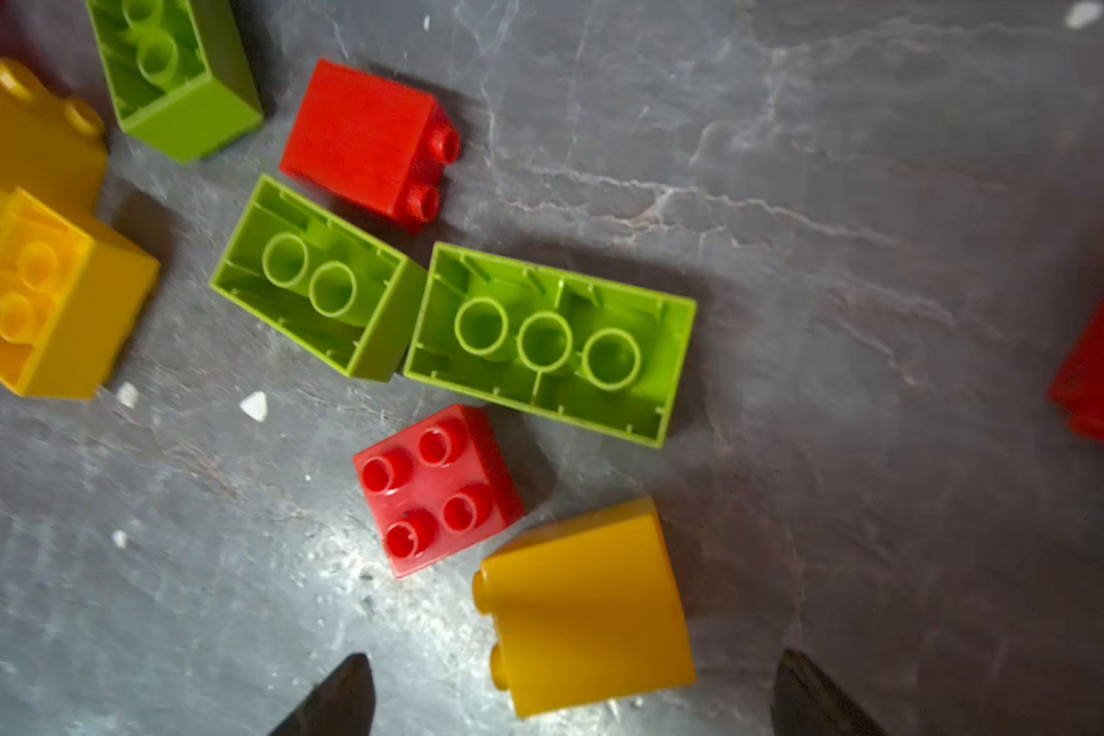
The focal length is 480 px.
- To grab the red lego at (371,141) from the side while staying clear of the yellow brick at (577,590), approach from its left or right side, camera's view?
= left
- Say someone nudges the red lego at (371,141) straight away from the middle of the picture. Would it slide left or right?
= left
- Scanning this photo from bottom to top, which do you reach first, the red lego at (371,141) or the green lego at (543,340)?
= the green lego
